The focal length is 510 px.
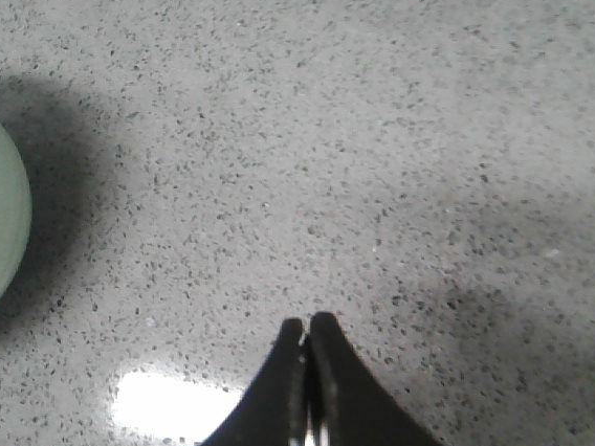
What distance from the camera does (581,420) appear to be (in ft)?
0.626

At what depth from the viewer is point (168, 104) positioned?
0.820ft

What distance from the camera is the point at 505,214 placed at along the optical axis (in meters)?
0.212

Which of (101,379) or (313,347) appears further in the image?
(101,379)

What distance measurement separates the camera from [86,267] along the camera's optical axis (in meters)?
0.238

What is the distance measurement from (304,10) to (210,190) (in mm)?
98

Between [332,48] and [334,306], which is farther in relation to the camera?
[332,48]

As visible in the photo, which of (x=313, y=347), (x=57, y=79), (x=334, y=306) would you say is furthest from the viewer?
(x=57, y=79)

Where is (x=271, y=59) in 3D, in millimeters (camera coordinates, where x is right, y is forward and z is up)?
(-12, 246, 78)

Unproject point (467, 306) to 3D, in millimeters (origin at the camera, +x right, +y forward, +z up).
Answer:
(68, 206, -33)

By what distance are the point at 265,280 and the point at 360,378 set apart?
139mm

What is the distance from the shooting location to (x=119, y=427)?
8.64 inches

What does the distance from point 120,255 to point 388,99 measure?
14.0cm

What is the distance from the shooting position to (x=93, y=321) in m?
0.232

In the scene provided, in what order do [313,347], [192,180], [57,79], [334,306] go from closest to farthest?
[313,347] < [334,306] < [192,180] < [57,79]

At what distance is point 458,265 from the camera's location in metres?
0.210

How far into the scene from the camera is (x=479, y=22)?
232 mm

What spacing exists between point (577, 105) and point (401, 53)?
0.078 m

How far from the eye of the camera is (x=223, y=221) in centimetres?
23.2

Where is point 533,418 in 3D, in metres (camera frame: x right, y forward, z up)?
(0.088, 0.194, -0.073)

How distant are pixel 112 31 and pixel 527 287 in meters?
0.230

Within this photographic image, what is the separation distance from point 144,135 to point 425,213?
0.137 metres
